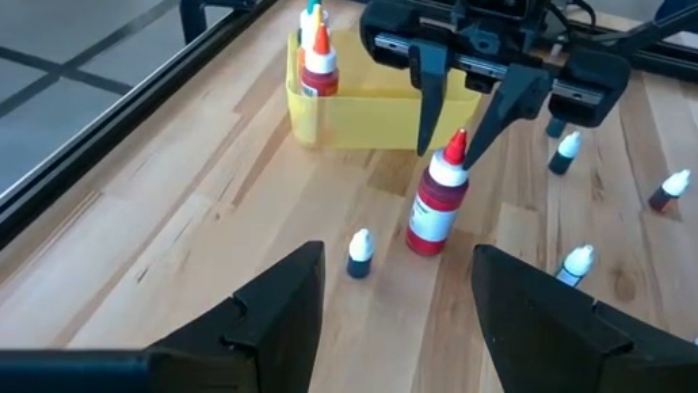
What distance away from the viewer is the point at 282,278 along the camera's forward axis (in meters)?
0.083

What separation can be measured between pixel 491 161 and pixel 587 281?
15.3 centimetres

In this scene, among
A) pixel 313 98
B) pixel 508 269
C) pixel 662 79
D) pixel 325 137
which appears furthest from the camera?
pixel 662 79

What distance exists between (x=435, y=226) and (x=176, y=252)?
8.07 inches

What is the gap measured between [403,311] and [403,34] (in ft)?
0.688

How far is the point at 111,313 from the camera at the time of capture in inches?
12.40

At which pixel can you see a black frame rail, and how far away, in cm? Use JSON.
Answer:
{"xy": [222, 10], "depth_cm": 60.1}

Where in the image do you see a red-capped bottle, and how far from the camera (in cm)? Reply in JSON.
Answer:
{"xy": [441, 202], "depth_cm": 31.8}

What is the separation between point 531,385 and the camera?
0.253 ft

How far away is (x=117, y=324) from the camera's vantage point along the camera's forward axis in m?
0.310

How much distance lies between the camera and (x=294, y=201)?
0.400 meters

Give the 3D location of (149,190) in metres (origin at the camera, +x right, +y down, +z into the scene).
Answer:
(-0.176, -0.006, 0.395)

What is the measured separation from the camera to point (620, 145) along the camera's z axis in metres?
0.494

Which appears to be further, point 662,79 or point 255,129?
point 662,79

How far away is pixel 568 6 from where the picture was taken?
71.1 cm

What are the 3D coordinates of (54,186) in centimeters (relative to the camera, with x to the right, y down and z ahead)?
(-24.8, -0.9, 37.7)

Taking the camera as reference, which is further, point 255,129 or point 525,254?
point 255,129

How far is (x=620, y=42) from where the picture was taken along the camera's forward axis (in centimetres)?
61.7

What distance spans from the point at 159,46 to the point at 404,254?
213.1 centimetres

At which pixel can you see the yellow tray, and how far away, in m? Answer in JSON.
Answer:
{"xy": [351, 118], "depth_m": 0.421}
